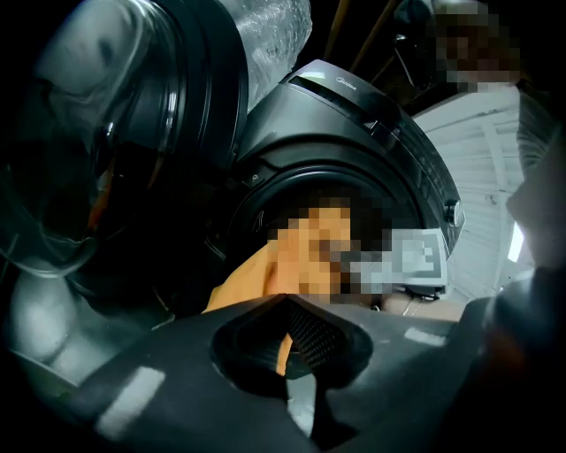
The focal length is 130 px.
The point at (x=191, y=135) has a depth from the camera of 115 millimeters.
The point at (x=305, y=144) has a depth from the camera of 198 millimeters.
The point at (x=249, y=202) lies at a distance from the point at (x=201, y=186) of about 88 millimeters.
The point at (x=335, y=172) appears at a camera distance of 207 millimeters.
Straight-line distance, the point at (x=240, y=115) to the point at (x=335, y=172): 168 millimeters.
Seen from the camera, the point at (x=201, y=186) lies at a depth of 163 millimeters.
